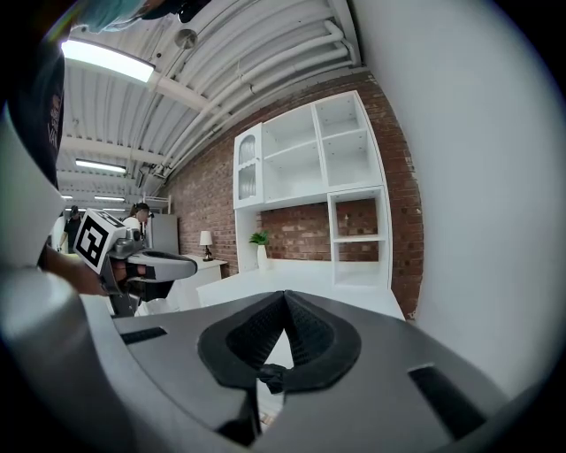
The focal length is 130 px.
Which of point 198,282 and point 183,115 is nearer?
point 198,282

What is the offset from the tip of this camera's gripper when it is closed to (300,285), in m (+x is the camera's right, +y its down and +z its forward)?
(0.106, 0.309, 0.636)

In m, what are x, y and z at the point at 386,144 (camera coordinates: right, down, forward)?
(0.783, -0.604, 0.784)

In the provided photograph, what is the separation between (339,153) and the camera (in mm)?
849

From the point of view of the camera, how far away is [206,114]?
128.2 cm

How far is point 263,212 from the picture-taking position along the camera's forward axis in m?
1.304

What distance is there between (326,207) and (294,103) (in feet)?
3.992

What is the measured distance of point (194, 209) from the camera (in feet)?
6.771

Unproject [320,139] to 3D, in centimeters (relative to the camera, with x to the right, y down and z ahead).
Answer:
(22.3, -50.6, 71.0)

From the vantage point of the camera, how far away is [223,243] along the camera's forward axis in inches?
63.92

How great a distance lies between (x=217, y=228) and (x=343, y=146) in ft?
5.470

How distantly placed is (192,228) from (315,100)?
100.30 inches

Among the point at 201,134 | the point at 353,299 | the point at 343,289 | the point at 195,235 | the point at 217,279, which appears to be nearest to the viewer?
the point at 353,299

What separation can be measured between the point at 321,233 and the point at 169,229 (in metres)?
2.790

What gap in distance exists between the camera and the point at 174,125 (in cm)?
167.2

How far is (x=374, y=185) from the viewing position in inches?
22.86

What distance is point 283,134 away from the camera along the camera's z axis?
3.484ft

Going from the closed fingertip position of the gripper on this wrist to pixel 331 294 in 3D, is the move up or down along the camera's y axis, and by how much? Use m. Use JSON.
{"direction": "down", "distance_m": 0.295}

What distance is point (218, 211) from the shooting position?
1.683 metres

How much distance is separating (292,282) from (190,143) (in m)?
2.560

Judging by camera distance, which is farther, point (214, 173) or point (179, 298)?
point (214, 173)

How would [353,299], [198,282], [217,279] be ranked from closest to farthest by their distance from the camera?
[353,299]
[198,282]
[217,279]

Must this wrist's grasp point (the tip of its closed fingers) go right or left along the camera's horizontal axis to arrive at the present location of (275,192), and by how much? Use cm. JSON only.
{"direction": "left", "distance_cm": 5.3}

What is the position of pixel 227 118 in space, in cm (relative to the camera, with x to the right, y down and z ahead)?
(-76.8, -145.9, 148.6)

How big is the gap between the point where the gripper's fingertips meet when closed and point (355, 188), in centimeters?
68.0

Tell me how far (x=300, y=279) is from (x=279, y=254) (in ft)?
1.338
